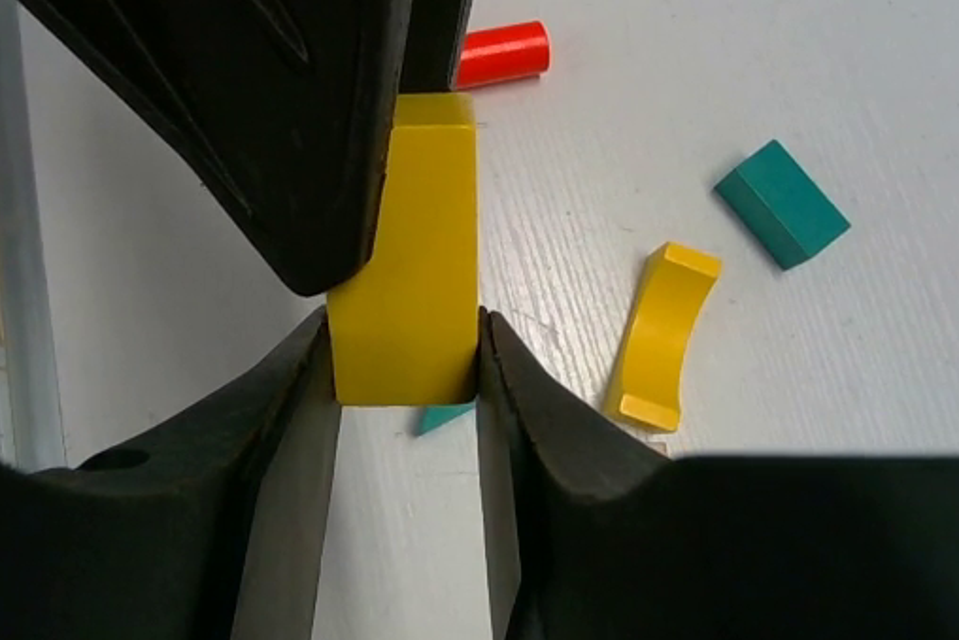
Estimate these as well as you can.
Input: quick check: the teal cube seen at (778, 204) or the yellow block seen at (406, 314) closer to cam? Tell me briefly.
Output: Closer: the yellow block
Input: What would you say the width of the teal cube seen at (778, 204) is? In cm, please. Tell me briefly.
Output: 3.2 centimetres
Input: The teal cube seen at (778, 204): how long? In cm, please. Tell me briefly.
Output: 4.8 centimetres.
